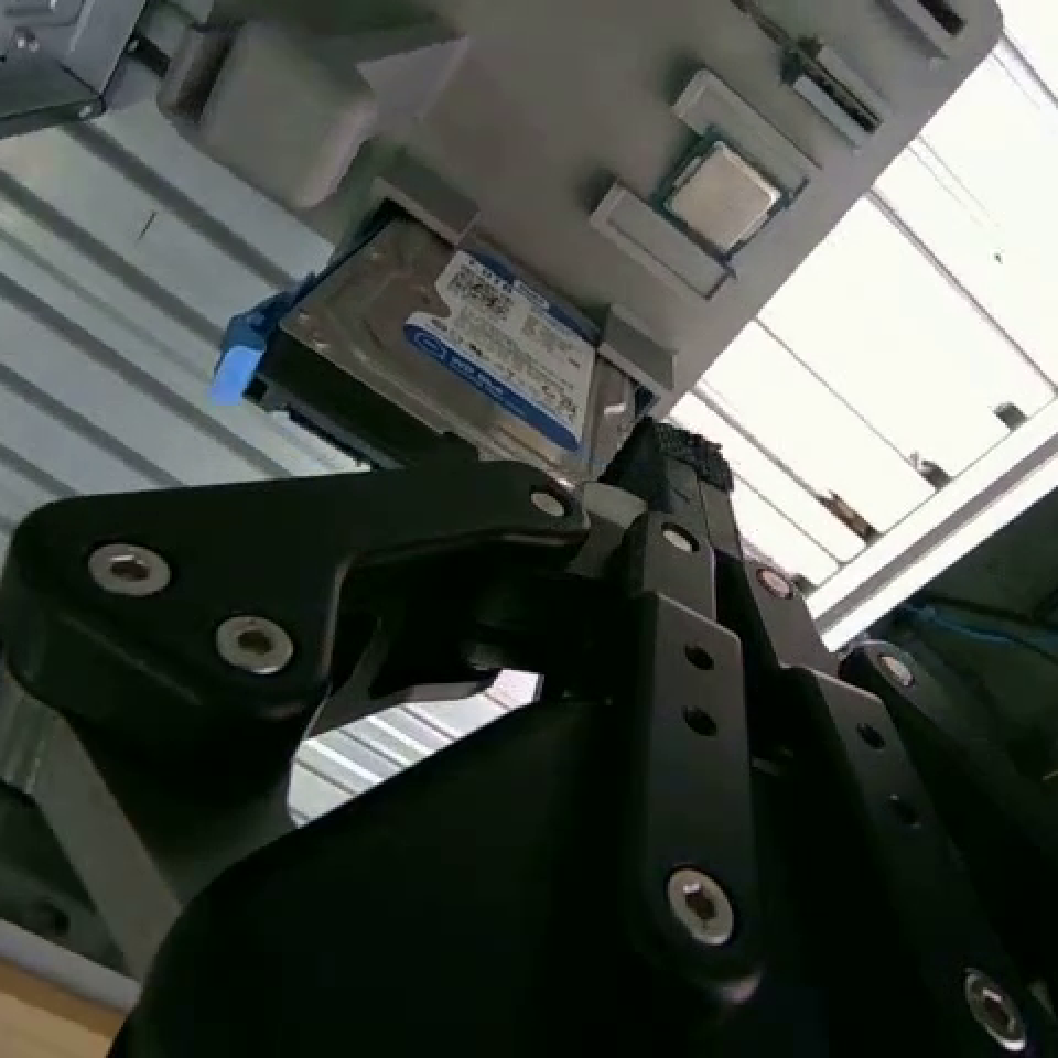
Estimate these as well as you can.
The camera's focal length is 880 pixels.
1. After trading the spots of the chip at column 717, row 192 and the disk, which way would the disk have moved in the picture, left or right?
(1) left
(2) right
2
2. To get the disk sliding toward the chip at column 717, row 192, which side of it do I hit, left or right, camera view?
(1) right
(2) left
2
